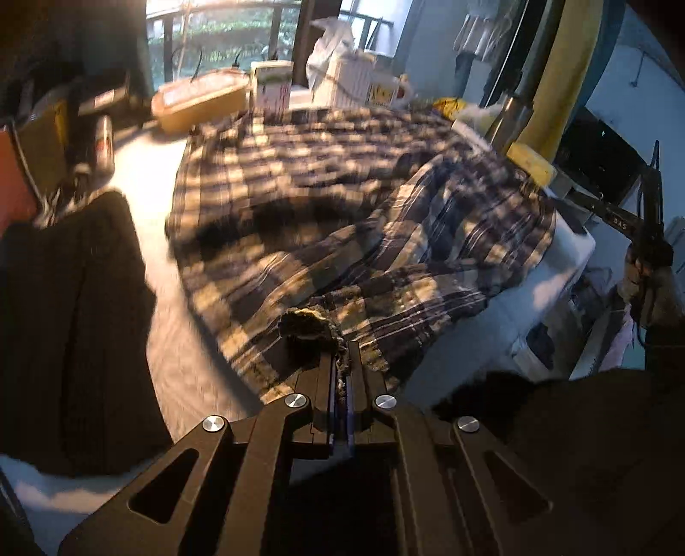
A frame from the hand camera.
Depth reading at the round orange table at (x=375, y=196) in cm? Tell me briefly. I can't tell, because I don't see any round orange table.
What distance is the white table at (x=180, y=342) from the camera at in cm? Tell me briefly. 14.8 cm or so.
